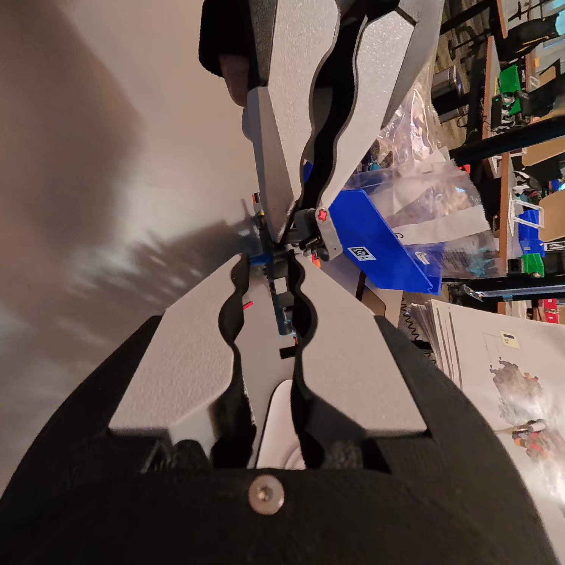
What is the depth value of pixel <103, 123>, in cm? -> Approximately 23.9 cm.
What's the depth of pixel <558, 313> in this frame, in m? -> The depth is 3.688 m.
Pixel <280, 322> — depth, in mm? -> 158 mm or so.
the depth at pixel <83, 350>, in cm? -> Maybe 22.1 cm.
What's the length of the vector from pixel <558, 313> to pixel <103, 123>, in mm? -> My estimate is 4819 mm.
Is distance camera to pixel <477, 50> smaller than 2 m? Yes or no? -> No
